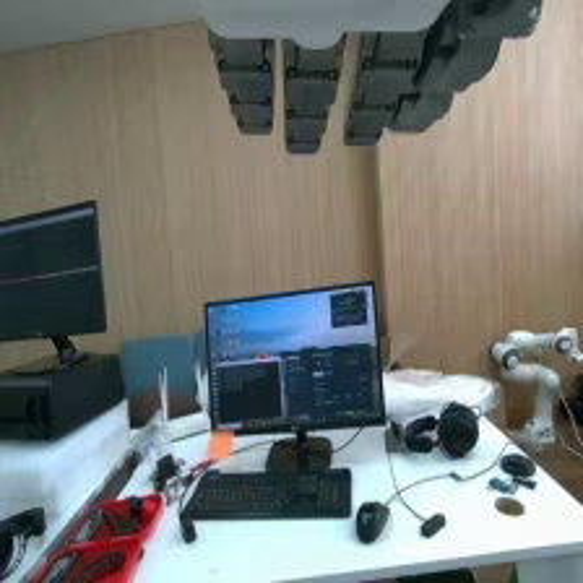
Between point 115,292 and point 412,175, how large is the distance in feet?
7.855

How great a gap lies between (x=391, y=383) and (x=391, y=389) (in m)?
0.019

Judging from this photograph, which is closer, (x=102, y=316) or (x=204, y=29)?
(x=102, y=316)

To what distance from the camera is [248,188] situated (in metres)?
2.776

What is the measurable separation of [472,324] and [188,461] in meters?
2.261

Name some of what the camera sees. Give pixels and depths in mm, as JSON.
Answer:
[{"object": "computer desk", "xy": [261, 545], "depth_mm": 818}]

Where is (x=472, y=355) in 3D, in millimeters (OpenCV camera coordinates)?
(1344, 370, 2694)

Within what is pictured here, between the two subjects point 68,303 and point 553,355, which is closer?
point 68,303

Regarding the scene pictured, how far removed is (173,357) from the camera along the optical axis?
2.620 metres

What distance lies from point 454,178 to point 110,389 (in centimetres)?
244.3

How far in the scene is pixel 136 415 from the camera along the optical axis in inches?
104.92

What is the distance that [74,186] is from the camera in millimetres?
2825

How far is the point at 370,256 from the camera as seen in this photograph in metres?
2.845

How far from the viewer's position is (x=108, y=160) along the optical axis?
9.166 feet

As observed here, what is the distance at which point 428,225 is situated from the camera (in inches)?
103.75

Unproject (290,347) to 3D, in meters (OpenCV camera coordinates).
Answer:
(-0.016, 0.133, 1.111)

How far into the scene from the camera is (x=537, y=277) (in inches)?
105.28
